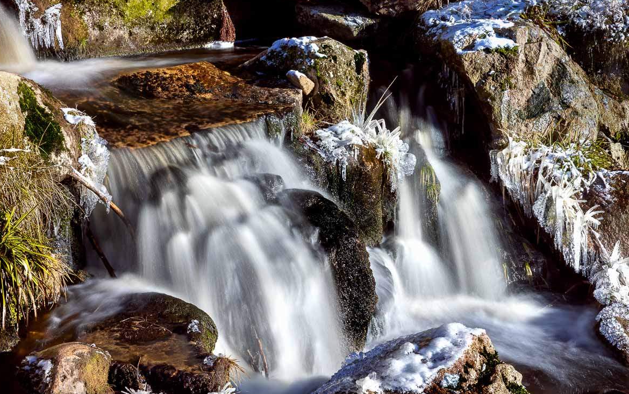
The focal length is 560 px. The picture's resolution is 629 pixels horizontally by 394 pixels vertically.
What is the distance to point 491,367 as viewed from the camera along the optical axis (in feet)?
9.66

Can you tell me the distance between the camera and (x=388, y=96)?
7.30 meters

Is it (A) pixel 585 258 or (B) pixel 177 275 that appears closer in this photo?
(B) pixel 177 275

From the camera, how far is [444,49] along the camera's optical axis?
6971mm

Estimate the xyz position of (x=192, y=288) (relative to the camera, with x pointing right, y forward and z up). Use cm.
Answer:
(-102, 472, -77)

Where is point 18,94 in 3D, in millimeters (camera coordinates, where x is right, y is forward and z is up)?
(-2487, 4703, 859)

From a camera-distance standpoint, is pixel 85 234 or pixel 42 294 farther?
pixel 85 234

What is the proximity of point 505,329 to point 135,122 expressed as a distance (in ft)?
13.8

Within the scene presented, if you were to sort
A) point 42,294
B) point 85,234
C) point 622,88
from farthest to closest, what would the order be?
point 622,88 > point 85,234 > point 42,294

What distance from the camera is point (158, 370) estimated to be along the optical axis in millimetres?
3361

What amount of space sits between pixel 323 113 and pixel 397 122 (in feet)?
3.75

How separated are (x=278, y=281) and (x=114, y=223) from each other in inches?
62.7

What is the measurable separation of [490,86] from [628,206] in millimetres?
2013

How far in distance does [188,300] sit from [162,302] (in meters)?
0.65

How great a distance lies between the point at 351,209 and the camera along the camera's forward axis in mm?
5754

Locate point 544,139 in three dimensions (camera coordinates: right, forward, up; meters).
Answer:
(2.74, 6.67, 0.68)

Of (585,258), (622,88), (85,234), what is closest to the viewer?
(85,234)

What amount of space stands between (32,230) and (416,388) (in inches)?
125

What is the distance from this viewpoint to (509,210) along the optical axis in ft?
21.2

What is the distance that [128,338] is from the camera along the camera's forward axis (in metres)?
3.77

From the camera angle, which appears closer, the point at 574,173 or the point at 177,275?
the point at 177,275

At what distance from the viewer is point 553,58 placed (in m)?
6.90

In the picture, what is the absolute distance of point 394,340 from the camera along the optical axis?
11.0ft
